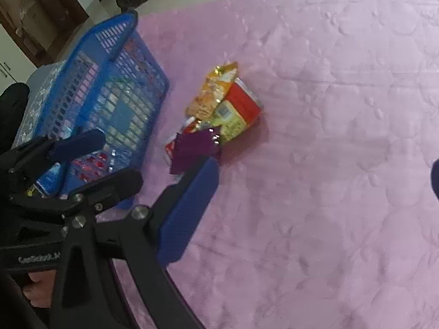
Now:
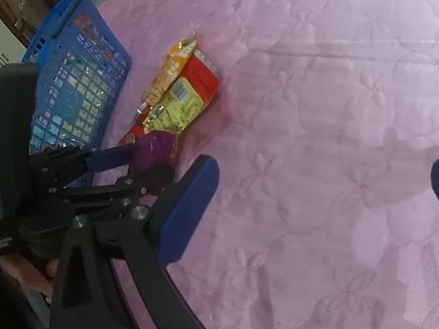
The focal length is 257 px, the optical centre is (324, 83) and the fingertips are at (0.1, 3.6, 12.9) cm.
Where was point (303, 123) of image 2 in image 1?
[325, 131]
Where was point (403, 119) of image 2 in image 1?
[395, 126]
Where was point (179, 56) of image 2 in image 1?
[222, 81]
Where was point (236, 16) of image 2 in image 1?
[264, 49]
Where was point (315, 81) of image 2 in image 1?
[333, 101]
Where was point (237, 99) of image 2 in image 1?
[273, 115]
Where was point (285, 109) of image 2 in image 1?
[311, 121]
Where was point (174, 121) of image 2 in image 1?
[220, 134]
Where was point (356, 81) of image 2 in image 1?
[362, 101]
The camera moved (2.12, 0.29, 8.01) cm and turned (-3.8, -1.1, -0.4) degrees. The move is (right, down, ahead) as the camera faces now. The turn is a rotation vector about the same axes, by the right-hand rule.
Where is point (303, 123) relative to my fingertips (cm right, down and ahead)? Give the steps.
Same point in image 1: (325, 131)
Lens distortion: small
Without the rotation = (325, 131) rotated by (3.8, 1.1, 0.4) degrees = (330, 114)
Disparity in x = 330 − 303 = 27 px
Pixels from centre = 330 − 324 = 6 px
Depth = (focal length × move right − pixels from centre × move ahead) / disparity = (257 × 2.12 − 6 × 8.01) / 27 = (544.84 − 48.06) / 27 = 496.78 / 27 = 18.4 cm
Right of the camera = (x − centre x) × depth / focal length = (303 − 324) × 18.4 / 257 = -1.5 cm
Down from the camera = (y − centre y) × depth / focal length = (123 − 83) × 18.4 / 257 = 2.9 cm
From the fingertips = (right, down, depth) − fingertips = (-1.5, 2.9, 18.4) − (0.1, 3.6, 12.9) = (-1.6, -0.7, 5.5) cm
Would the fingertips close on that exact spot? no
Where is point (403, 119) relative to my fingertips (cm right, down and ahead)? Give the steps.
Same point in image 1: (395, 126)
Lens distortion: too large to triangulate
Depth ≈ 16.8 cm
Right of the camera = (x − centre x) × depth / focal length = (403 − 324) × 16.8 / 257 = 5.2 cm
Down from the camera = (y − centre y) × depth / focal length = (119 − 83) × 16.8 / 257 = 2.4 cm
From the fingertips = (right, down, depth) − fingertips = (5.2, 2.4, 16.8) − (0.1, 3.6, 12.9) = (5.1, -1.2, 3.9) cm
Would the fingertips close on that exact spot? no
